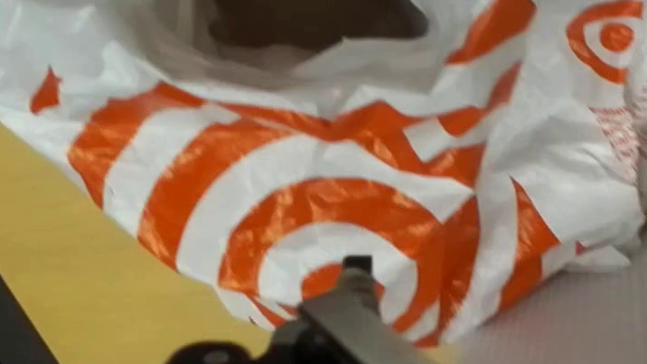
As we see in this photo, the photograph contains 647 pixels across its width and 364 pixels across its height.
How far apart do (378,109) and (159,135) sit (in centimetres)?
10.5

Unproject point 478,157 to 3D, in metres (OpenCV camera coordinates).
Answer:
(0.069, -0.011, 0.289)

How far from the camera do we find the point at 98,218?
54.6 cm

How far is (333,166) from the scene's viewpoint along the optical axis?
30.2 cm

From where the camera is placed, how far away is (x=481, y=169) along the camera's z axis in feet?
0.966

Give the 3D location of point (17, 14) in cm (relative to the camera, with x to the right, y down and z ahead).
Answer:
(-14.2, -7.8, 33.0)

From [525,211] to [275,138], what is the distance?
13.0 centimetres

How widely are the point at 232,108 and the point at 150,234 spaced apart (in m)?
0.081

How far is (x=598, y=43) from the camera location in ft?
0.899

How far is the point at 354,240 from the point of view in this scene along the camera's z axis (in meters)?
0.315

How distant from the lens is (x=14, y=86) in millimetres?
343

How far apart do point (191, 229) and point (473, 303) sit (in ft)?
0.539

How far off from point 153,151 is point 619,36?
0.217m

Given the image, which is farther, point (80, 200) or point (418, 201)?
point (80, 200)

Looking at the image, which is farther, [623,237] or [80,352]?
[80,352]

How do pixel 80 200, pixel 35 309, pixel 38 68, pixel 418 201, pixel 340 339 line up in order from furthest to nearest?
pixel 35 309
pixel 80 200
pixel 38 68
pixel 418 201
pixel 340 339

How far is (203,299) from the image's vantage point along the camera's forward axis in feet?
1.789

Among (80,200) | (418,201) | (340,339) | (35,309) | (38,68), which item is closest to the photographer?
(340,339)

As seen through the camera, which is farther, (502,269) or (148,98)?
(502,269)

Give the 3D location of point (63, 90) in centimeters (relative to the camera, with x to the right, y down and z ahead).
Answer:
(-12.3, -4.3, 33.3)

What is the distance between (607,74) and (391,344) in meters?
0.216

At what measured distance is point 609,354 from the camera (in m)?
0.302

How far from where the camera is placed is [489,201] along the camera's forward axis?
324 millimetres
